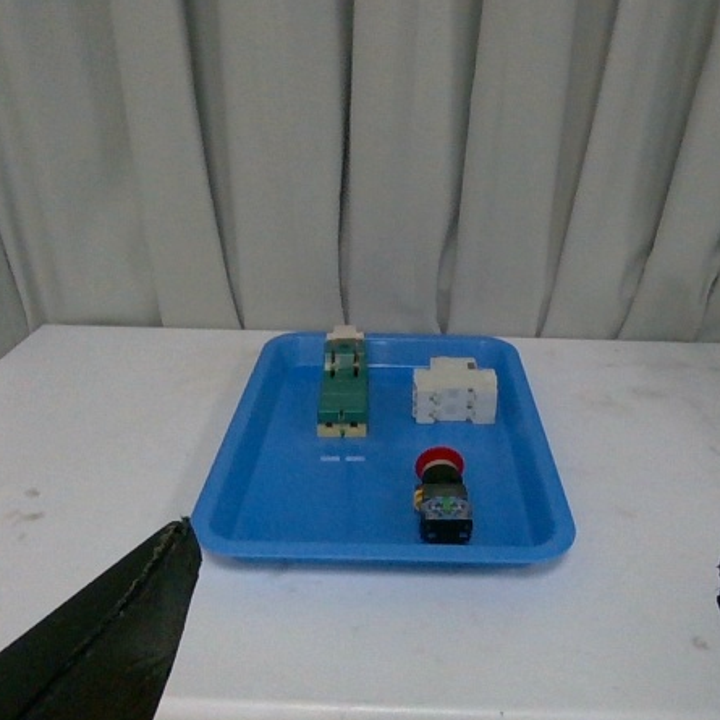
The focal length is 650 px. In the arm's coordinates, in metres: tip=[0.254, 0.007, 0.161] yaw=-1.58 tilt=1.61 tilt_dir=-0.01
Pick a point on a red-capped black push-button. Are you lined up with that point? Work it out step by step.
Red-capped black push-button: pixel (440, 494)
Where the gripper would land, going straight down: below the picture
Error right in the picture ≈ 0.031 m
Error up in the picture ≈ 0.291 m
Picture right, in the arm's axes = (cos(yaw), sin(yaw)) = (cos(-1.58), sin(-1.58)) = (-0.009, -1.000)
Picture up, in the arm's axes = (-sin(yaw), cos(yaw)) = (1.000, -0.009)
Move = error right × picture right + error up × picture up = 0.031 × (-0.009, -1.000) + 0.291 × (1.000, -0.009) = (0.291, -0.034) m
Target = tip + move = (0.254, 0.007) + (0.291, -0.034) = (0.545, -0.027) m
Distance to move = √(0.291² + (-0.034)²) = 0.293 m
Lined up (within 0.02 m)? 0.293 ≥ 0.02, so no
